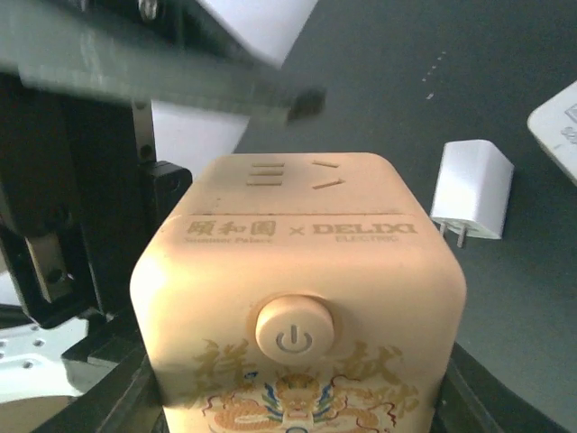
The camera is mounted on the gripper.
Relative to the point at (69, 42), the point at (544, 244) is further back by 14.0 cm.
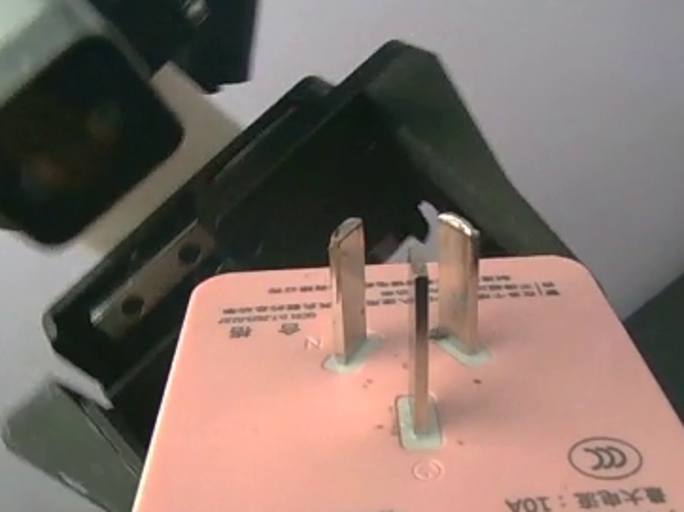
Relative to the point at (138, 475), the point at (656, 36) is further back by 55.5 cm.
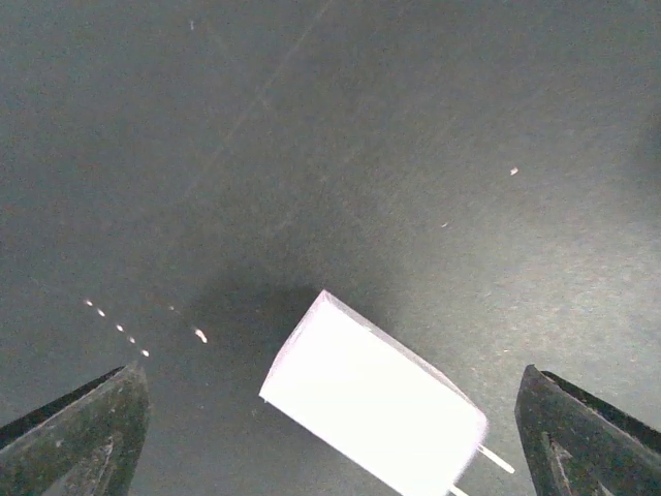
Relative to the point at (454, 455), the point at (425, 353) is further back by 4.9 cm.
